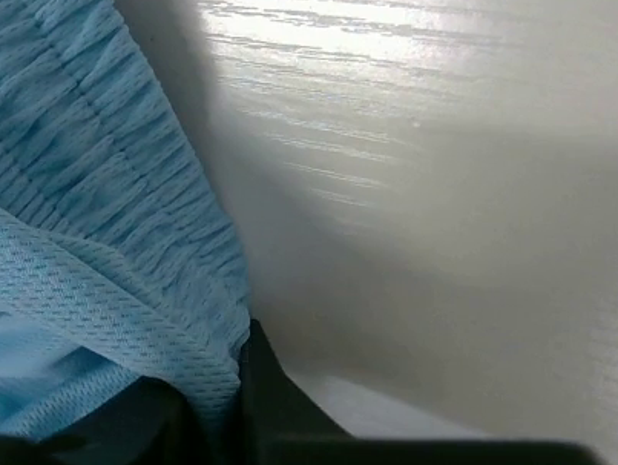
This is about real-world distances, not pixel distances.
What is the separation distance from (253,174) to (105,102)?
36 millimetres

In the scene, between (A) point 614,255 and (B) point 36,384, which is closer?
(A) point 614,255

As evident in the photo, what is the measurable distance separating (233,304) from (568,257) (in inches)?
2.66

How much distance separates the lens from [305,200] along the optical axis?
0.438ft

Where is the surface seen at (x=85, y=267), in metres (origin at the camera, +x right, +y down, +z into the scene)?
(-0.042, 0.007, 0.110)

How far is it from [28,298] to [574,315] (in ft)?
0.34

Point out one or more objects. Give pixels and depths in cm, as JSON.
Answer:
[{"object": "gathered waistband", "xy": [52, 106], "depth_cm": 12.6}]

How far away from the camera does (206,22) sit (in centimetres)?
12.9

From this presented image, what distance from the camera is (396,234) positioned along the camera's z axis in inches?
5.06

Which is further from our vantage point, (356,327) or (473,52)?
(356,327)

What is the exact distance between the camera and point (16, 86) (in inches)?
4.87

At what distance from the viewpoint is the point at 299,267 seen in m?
0.14

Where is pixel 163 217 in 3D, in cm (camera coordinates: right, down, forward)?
(-3.2, -0.3, 12.8)

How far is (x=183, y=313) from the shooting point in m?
0.12

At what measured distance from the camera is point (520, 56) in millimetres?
110

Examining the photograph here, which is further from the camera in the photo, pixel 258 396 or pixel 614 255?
pixel 614 255

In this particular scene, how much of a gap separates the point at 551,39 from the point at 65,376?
0.394 ft

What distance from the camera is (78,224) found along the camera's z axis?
0.12 meters
